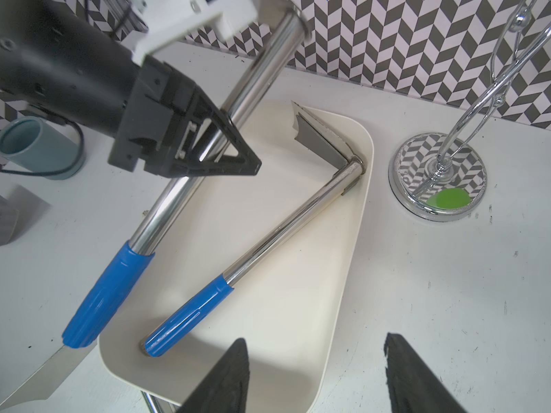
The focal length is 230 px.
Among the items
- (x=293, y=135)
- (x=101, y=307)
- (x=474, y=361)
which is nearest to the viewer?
(x=101, y=307)

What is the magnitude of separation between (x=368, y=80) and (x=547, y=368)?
0.494 meters

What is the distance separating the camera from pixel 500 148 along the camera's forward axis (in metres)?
0.378

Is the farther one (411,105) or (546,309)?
(411,105)

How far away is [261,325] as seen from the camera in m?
0.315

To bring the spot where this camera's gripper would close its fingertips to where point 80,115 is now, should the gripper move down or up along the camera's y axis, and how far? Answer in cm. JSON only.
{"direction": "up", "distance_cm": 10.5}

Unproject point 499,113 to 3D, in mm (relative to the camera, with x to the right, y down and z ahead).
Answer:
(413, -160, 395)

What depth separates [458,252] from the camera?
0.321 m

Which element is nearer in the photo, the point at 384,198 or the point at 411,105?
the point at 384,198

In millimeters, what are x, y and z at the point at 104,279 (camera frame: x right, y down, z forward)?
(-148, 60, 214)

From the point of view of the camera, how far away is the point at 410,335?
0.944ft

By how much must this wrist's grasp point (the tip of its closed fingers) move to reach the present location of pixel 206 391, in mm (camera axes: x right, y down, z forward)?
(-32, -5, -27)

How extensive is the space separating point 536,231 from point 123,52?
1.748 ft

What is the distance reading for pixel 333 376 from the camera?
0.282 metres

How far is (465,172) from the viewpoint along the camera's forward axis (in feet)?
1.142

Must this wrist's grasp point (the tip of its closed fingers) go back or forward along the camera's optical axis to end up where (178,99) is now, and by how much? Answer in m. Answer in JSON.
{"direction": "forward", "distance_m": 0.061}

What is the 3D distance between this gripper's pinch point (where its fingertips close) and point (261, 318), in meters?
0.245

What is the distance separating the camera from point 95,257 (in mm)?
389

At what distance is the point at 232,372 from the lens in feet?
0.245

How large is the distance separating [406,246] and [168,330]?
340mm

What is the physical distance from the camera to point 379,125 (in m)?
0.428

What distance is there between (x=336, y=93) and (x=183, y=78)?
1.305 feet

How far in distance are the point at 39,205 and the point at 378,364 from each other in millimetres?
599

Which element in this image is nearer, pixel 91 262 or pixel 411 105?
pixel 91 262

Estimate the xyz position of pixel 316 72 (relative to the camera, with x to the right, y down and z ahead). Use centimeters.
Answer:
(9.3, -27.0, 50.1)

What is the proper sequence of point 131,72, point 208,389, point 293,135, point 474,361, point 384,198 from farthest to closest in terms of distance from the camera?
point 293,135, point 384,198, point 474,361, point 131,72, point 208,389

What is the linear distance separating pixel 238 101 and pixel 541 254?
1.502 ft
